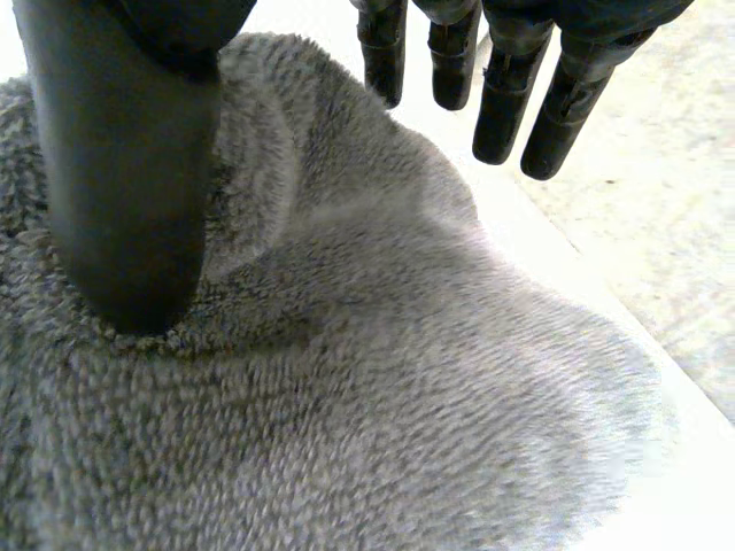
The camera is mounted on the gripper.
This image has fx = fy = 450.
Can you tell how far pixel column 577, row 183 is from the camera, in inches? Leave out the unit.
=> 26.3
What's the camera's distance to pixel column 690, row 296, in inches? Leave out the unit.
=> 21.8
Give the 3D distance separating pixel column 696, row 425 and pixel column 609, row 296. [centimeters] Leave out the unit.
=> 18.8
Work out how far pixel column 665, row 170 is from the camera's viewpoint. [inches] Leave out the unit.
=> 23.1
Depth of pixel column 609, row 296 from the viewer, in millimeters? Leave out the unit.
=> 595
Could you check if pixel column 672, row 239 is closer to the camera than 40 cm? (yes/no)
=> no
